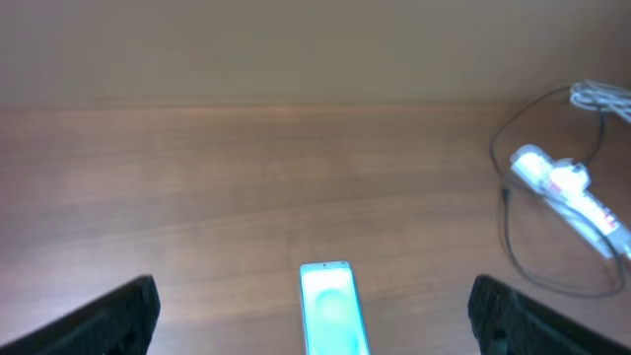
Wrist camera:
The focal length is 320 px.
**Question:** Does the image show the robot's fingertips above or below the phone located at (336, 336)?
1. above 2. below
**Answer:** 1

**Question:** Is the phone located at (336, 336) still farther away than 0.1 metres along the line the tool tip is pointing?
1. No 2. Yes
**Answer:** 2

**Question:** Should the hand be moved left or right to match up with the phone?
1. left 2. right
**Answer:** 2

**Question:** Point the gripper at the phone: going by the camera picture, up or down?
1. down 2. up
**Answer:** 1

